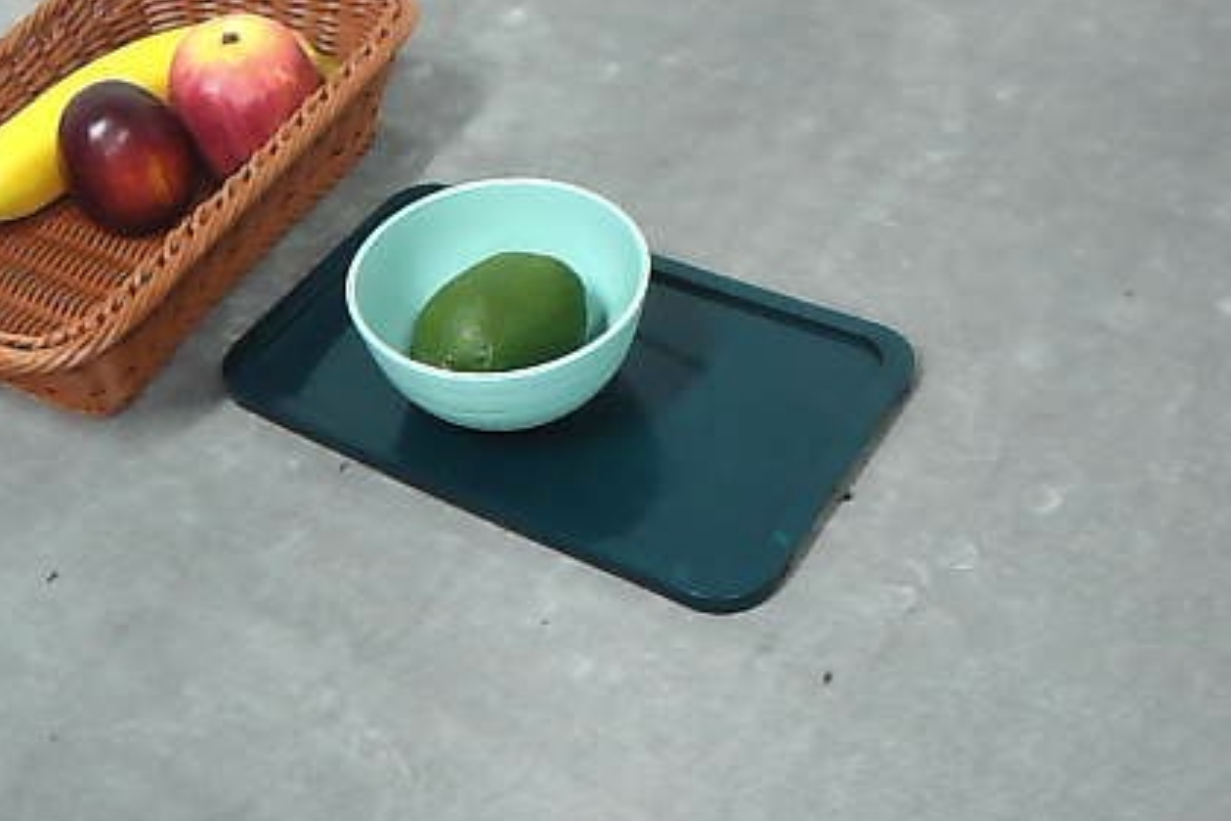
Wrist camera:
Grasp planning: width of the dull dark-green avocado in cm? Return JSON.
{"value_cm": 6.7}
From where this photo was taken, how far away is the dull dark-green avocado in cm? Return JSON.
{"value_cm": 51.6}
